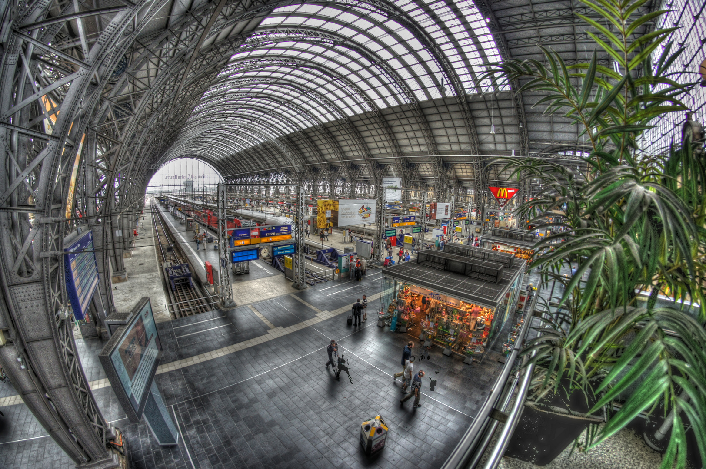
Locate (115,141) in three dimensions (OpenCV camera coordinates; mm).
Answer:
(-10723, -4189, 13359)

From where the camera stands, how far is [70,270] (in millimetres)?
7316

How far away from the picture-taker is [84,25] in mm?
9148

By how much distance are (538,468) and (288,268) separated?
19.3 metres

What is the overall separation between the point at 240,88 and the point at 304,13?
16498 millimetres

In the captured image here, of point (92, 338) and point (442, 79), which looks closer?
point (92, 338)

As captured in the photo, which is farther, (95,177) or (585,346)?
(95,177)

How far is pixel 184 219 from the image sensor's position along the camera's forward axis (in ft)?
163

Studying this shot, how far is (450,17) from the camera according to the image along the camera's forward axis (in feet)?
75.6

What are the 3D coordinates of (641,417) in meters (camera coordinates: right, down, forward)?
(2.24, 1.43, 2.31)

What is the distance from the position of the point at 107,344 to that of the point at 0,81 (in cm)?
420

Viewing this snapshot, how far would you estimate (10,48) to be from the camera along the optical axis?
13.9ft

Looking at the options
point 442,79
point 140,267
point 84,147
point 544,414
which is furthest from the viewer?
point 442,79

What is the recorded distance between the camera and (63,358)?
18.8 ft

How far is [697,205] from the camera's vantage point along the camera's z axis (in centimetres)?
167

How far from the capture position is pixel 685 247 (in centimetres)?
116

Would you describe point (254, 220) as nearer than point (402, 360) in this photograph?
No

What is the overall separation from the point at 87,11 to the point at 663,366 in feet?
23.6

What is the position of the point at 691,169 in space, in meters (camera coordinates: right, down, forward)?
(1.82, -0.35, 1.59)

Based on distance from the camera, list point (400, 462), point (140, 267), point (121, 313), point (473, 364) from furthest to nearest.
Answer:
1. point (140, 267)
2. point (473, 364)
3. point (400, 462)
4. point (121, 313)

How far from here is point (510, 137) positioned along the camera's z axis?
109 ft

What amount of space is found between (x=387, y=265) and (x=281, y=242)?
9687 millimetres

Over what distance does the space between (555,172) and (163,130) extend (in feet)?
90.0
